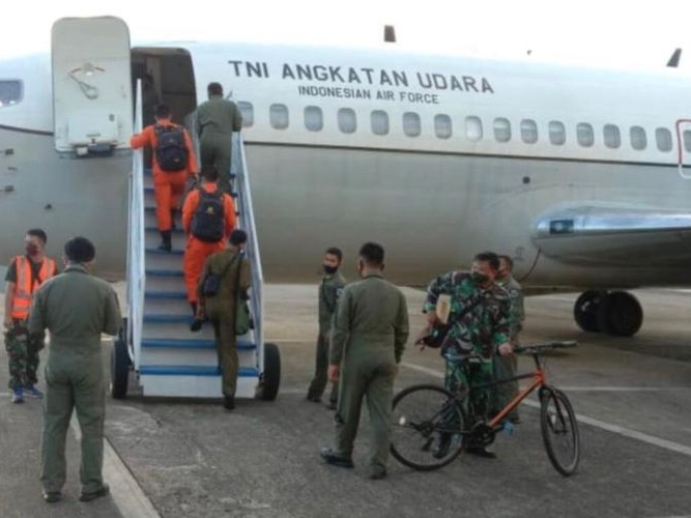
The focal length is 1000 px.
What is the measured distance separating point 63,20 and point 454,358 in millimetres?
6296

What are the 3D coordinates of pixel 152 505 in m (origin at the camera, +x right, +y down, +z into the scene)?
(-1.15, 1.47, 5.96)

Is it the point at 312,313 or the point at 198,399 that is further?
the point at 312,313

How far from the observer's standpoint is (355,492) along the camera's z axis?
21.1 feet

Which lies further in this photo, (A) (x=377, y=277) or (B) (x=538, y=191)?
(B) (x=538, y=191)

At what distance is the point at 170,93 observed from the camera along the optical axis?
13441mm

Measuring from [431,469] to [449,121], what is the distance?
6.78 m

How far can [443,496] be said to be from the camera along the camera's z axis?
647cm

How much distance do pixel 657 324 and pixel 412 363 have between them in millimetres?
9772

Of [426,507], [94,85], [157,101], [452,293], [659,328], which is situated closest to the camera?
[426,507]

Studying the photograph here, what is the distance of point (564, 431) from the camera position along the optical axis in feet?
23.8

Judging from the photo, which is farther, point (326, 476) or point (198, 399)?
point (198, 399)

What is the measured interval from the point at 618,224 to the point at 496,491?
7.15 m

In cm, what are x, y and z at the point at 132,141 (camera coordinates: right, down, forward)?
(-224, -123, 1047)

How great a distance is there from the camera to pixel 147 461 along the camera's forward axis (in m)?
6.91

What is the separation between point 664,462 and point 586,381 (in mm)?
4083

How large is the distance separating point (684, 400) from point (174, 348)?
5403mm

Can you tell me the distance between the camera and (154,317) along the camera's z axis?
9726 mm

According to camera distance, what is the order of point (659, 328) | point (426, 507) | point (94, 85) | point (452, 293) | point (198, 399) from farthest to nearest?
point (659, 328), point (94, 85), point (198, 399), point (452, 293), point (426, 507)

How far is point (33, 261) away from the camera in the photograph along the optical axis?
30.3 ft

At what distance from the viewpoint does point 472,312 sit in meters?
7.49

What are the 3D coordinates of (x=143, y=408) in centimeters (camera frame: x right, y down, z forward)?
(-178, 132, 879)

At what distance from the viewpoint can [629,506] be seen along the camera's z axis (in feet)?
20.9
